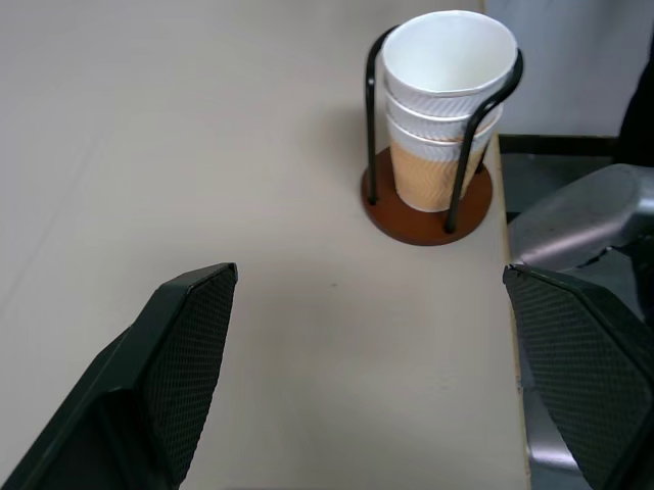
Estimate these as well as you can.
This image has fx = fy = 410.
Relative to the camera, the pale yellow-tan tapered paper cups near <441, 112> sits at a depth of 21.4 cm.
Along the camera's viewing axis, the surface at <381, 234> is 31.9 cm out.
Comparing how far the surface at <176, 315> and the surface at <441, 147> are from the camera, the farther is the surface at <441, 147>.
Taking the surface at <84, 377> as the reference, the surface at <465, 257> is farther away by 24.0 cm.
